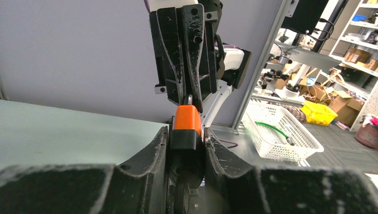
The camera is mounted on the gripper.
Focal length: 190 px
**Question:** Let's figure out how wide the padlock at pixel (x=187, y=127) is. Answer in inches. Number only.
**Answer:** 0.8

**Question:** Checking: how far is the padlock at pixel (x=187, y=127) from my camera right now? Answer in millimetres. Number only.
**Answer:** 122

